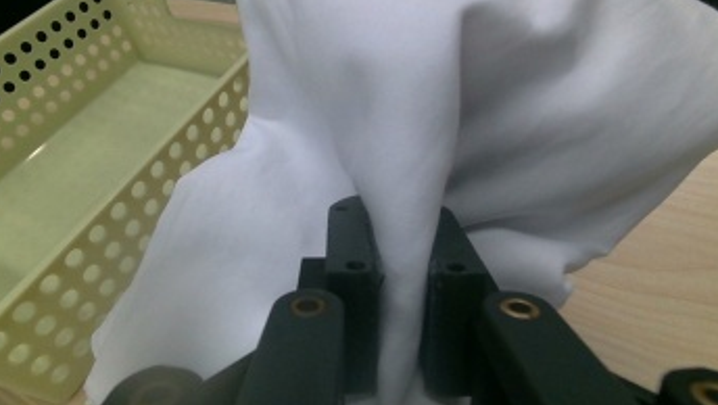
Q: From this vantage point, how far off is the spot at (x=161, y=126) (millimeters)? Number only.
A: 369
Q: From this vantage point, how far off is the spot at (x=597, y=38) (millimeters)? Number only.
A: 94
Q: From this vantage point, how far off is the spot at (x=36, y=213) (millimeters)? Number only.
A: 325
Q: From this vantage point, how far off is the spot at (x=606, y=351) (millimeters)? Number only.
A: 226
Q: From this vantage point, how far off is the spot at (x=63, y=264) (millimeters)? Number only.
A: 201
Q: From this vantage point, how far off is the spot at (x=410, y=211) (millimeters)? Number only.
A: 85
